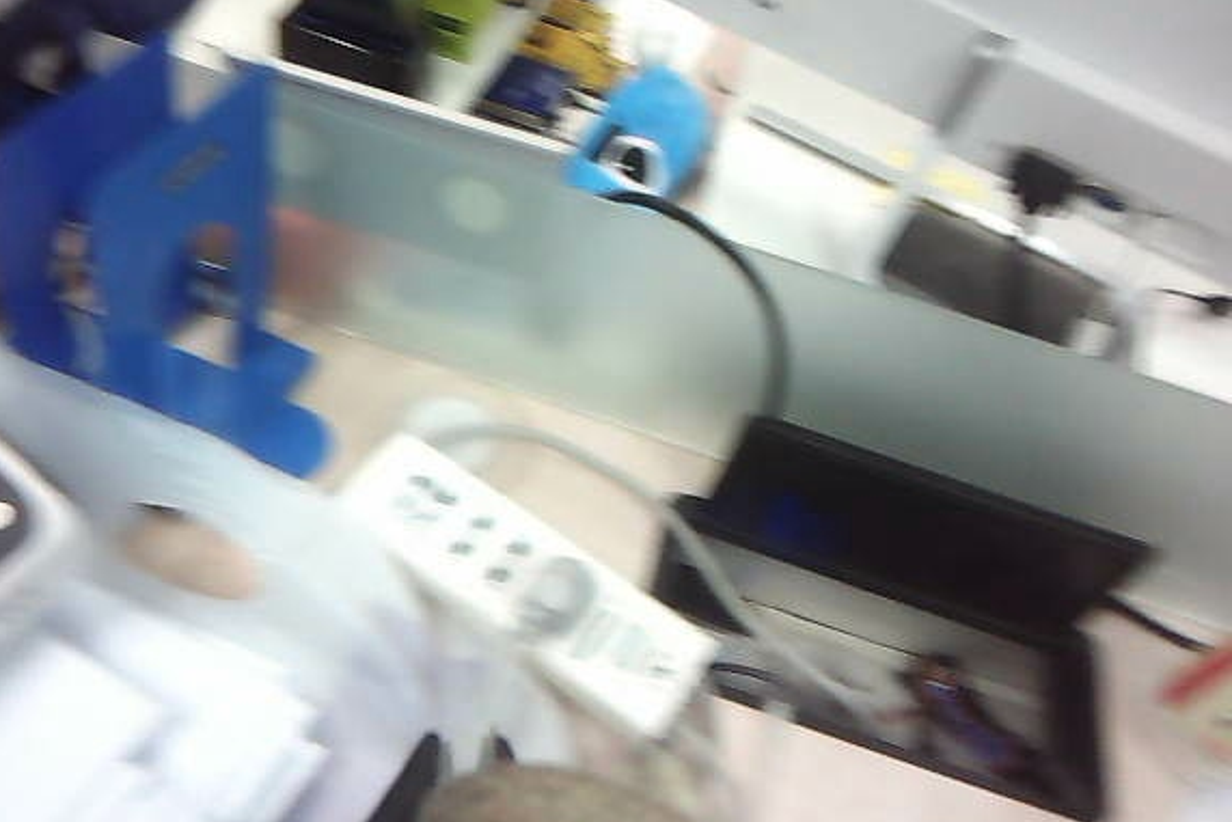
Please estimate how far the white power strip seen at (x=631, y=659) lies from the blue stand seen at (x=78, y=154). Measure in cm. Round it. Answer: 34 centimeters
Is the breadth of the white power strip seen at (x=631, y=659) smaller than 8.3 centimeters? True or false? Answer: True
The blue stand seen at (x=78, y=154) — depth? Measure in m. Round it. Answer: 0.44 meters
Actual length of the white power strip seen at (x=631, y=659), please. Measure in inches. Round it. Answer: 8 inches
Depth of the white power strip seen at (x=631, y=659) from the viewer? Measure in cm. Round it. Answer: 47 centimeters
